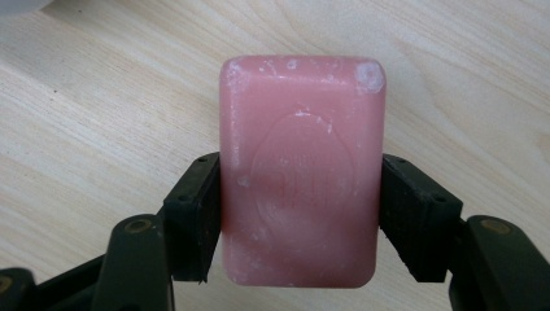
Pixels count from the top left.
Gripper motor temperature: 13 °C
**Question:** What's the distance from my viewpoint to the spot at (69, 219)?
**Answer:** 162 mm

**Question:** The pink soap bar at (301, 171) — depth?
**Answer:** 82 mm

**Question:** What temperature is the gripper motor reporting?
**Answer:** The gripper motor is reporting 13 °C.

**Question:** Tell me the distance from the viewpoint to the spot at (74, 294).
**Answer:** 60 mm

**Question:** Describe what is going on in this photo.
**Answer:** Two black gripper jaws are on either side of a pink bar of soap with rounded corners and some whitish marks. Below it is a pale surface with a wood grain pattern, and part of a whitish object shows at the top left corner.

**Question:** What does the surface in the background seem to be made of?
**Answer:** It seems to be light-coloured wood or a wood-look laminate.

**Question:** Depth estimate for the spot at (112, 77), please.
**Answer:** 146 mm

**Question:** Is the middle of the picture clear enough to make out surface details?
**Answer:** Yes, it is clear enough to see pale marks and a faint oval outline there, though the image is a little soft.

